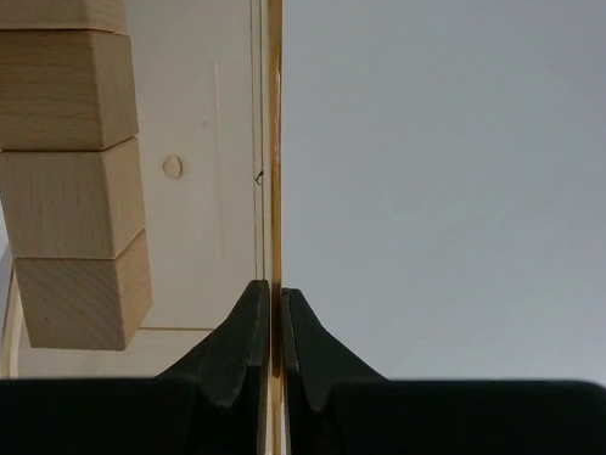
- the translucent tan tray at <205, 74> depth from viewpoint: 16.8 cm.
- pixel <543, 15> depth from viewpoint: 55.3 cm.
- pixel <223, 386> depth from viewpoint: 7.2 cm.
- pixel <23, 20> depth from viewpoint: 11.6 cm.
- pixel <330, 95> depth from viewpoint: 57.2 cm.
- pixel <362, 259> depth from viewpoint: 68.8 cm.
